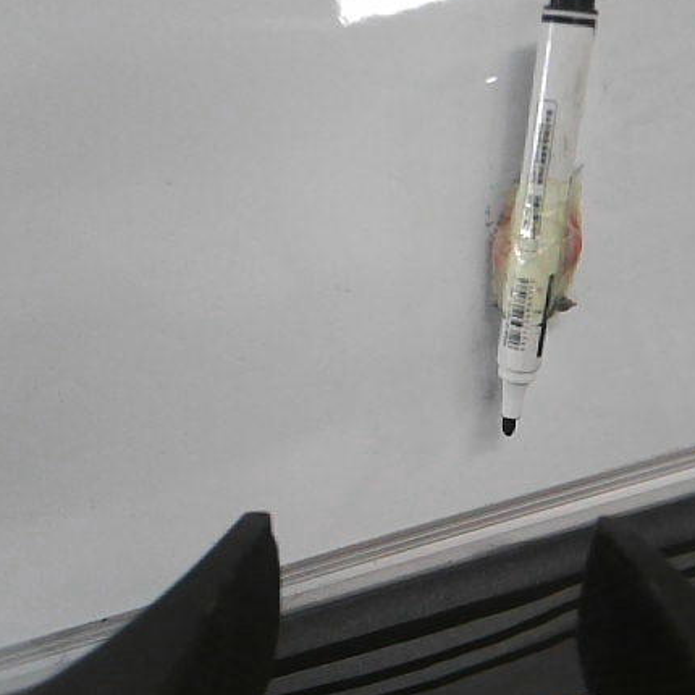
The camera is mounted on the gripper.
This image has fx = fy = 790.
From the fingertips, the nearer of the whiteboard at (x=204, y=207) and the marker at (x=539, y=272) is the marker.
